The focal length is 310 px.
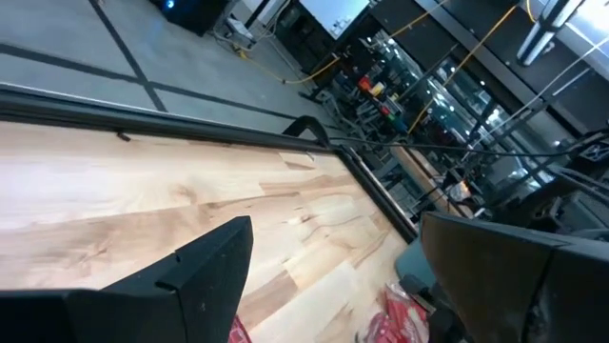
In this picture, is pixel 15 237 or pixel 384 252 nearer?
pixel 15 237

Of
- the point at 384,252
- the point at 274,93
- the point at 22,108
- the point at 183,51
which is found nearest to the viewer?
the point at 22,108

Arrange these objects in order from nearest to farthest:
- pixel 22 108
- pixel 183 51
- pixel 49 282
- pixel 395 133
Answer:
pixel 49 282
pixel 22 108
pixel 183 51
pixel 395 133

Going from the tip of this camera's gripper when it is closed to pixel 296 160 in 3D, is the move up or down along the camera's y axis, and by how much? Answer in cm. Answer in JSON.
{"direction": "up", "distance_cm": 4.6}

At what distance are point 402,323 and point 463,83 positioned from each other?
367.4 cm

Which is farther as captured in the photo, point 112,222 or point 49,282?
point 112,222

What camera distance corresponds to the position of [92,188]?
243 millimetres

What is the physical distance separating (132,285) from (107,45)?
1.84 metres

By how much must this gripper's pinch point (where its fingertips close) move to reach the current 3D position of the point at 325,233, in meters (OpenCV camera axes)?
(0.019, 0.072, 0.365)

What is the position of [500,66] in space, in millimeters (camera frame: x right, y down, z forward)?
(2142, -1203, 3391)

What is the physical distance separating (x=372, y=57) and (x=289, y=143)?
312.1cm

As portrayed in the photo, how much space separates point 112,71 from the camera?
1396 millimetres

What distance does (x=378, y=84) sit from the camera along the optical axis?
3286 mm

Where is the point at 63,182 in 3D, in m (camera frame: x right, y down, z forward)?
(-0.182, 0.006, 0.228)

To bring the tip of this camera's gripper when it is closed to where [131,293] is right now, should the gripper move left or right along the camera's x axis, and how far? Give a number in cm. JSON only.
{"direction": "left", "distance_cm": 4.4}

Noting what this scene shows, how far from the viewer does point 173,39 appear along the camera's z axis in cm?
204.3

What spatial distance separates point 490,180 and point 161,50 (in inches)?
110.88

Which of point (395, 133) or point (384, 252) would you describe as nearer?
point (384, 252)

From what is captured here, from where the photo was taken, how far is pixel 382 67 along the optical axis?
3346 millimetres

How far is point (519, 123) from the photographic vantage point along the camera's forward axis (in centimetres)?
337.3

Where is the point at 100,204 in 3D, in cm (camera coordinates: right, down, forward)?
(-16.2, 2.3, 23.9)

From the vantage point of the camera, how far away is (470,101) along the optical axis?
347.7cm

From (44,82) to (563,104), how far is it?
4.27 m

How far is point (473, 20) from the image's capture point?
3.41 meters

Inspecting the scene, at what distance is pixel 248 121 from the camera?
208.1cm

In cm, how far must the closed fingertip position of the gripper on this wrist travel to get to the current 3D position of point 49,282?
18.5

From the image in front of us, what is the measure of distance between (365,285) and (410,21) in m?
3.75
